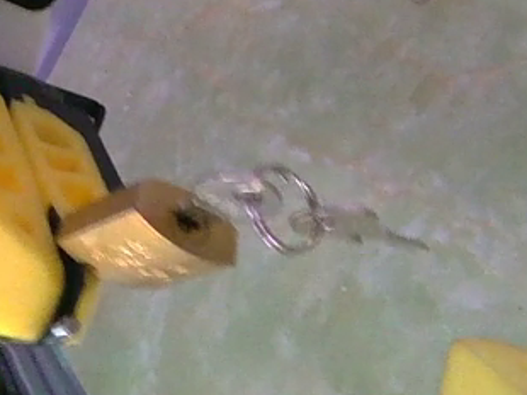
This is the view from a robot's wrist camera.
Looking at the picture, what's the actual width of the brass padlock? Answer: around 1.8 centimetres
